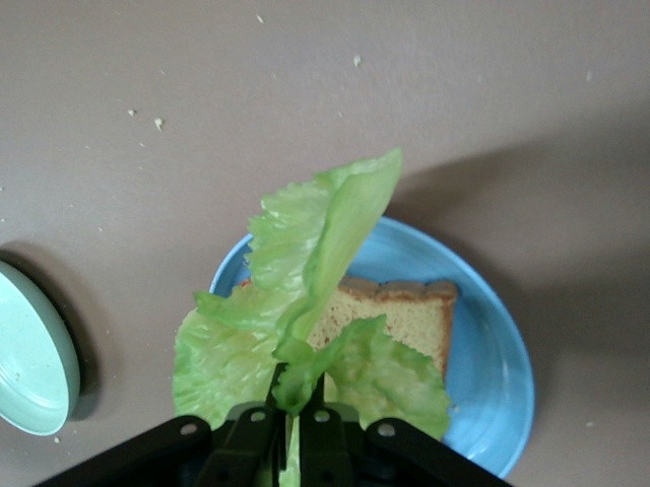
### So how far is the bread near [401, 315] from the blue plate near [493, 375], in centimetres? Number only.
6.0

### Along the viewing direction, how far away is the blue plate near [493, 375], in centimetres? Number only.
21.4

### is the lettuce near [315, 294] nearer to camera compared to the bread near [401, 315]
Yes.

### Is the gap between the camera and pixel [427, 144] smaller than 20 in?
Yes.

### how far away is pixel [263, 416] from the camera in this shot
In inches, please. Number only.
4.6

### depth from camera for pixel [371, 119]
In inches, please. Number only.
8.5

